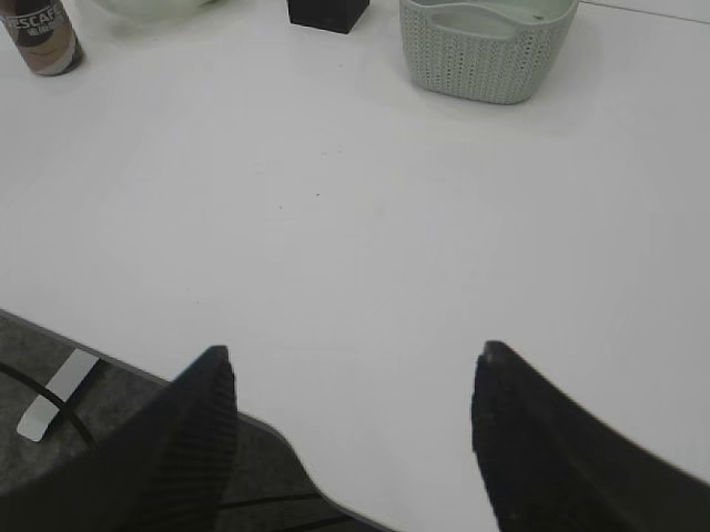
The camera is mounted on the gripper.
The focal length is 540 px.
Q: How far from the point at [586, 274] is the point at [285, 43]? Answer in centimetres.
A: 40 centimetres.
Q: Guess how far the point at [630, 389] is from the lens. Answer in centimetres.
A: 34 centimetres.
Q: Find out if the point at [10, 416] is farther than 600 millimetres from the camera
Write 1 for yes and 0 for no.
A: 1
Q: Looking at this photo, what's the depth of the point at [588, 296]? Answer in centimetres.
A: 38 centimetres.
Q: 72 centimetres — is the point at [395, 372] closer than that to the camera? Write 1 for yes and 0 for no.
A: 1
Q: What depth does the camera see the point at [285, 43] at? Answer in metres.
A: 0.59 metres.
